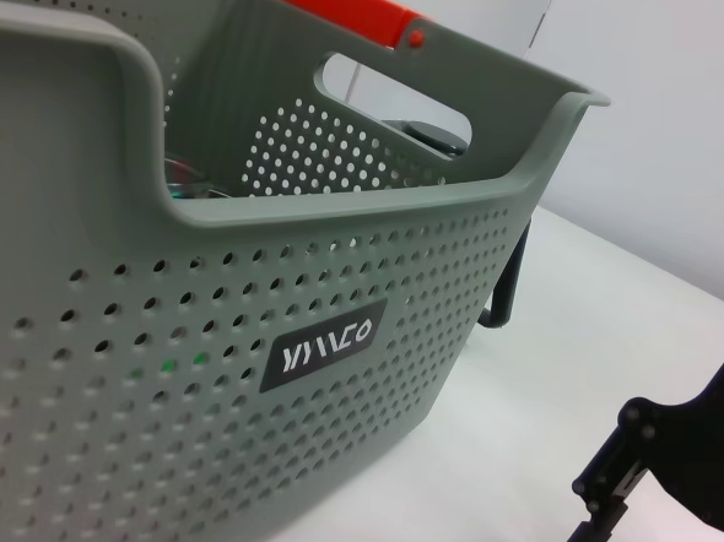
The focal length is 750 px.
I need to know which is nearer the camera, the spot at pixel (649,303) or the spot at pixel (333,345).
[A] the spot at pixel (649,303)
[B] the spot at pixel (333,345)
[B]
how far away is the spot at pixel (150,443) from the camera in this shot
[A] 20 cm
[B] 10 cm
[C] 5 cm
[A]
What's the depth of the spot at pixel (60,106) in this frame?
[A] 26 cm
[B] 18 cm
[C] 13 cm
[C]
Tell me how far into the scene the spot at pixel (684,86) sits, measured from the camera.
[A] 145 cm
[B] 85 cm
[B]
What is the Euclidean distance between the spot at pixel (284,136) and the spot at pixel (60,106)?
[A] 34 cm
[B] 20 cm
[A]
